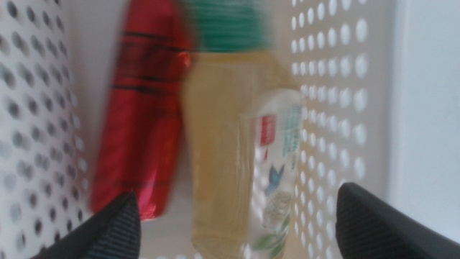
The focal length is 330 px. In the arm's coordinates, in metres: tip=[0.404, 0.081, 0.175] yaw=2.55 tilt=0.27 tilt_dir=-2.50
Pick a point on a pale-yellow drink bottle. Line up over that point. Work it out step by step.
Pale-yellow drink bottle: pixel (233, 150)
Spot straight below the gripper: (229, 179)
Error right in the image ≈ 0.002 m
Error up in the image ≈ 0.015 m
Image right, in the arm's axes = (cos(yaw), sin(yaw)) = (cos(2.55), sin(2.55)) = (-0.830, 0.558)
Image up, in the arm's axes = (-sin(yaw), cos(yaw)) = (-0.558, -0.830)
Move = error right × image right + error up × image up = 0.002 × (-0.830, 0.558) + 0.015 × (-0.558, -0.830) = (-0.010, -0.011) m
New position = tip + move = (0.404, 0.081) + (-0.010, -0.011) = (0.394, 0.070) m
Length of the move = √((-0.010)² + (-0.011)²) = 0.015 m
Lined up before moving (within 0.02 m)? 0.015 < 0.02, so yes
